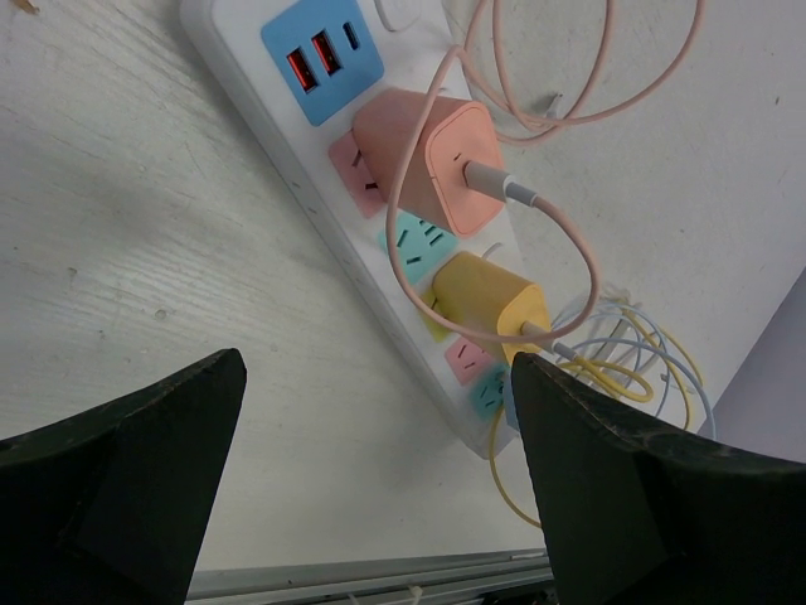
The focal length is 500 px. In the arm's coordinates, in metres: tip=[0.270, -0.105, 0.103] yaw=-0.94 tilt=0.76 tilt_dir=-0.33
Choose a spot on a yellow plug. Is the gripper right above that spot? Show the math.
Yellow plug: pixel (482, 296)
Spot straight below the gripper: (258, 272)
Gap right in the image ≈ 0.072 m
Gap up in the image ≈ -0.008 m
Image right, in the arm's axes = (cos(yaw), sin(yaw)) = (cos(-0.94), sin(-0.94)) = (0.590, -0.808)
Image up, in the arm's axes = (-sin(yaw), cos(yaw)) = (0.808, 0.590)
Move = gap right × image right + gap up × image up = 0.072 × (0.590, -0.808) + (-0.008) × (0.808, 0.590) = (0.036, -0.063) m
New position = tip + move = (0.270, -0.105) + (0.036, -0.063) = (0.306, -0.168) m
Length of the move = √(0.036² + (-0.063)²) = 0.073 m
Lined up (within 0.02 m)? 0.073 ≥ 0.02, so no
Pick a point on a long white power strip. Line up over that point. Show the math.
Long white power strip: pixel (297, 63)
Spot straight below the gripper: (258, 272)
Gap right in the image ≈ 0.012 m
Gap up in the image ≈ 0.081 m
Image right, in the arm's axes = (cos(yaw), sin(yaw)) = (cos(-0.94), sin(-0.94)) = (0.590, -0.808)
Image up, in the arm's axes = (-sin(yaw), cos(yaw)) = (0.808, 0.590)
Move = gap right × image right + gap up × image up = 0.012 × (0.590, -0.808) + 0.081 × (0.808, 0.590) = (0.073, 0.038) m
New position = tip + move = (0.270, -0.105) + (0.073, 0.038) = (0.343, -0.067) m
Length of the move = √(0.073² + 0.038²) = 0.082 m
Already lined up (within 0.02 m)? 0.082 ≥ 0.02, so no
